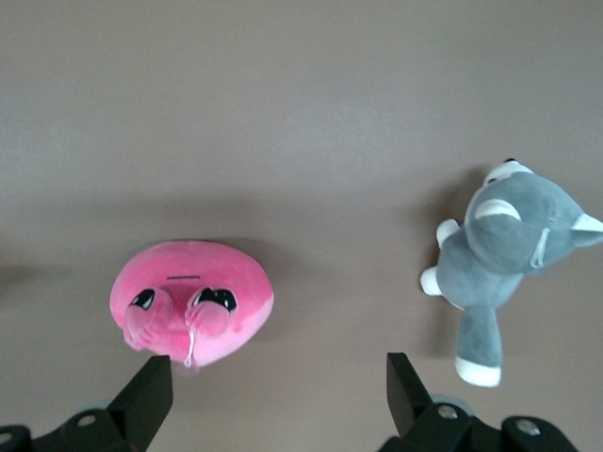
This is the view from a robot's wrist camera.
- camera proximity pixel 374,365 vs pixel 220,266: pixel 220,266
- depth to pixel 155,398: 13.3 centimeters
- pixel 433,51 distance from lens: 48.5 centimeters
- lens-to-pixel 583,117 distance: 50.8 centimeters
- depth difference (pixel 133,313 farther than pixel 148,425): 20.1 centimeters
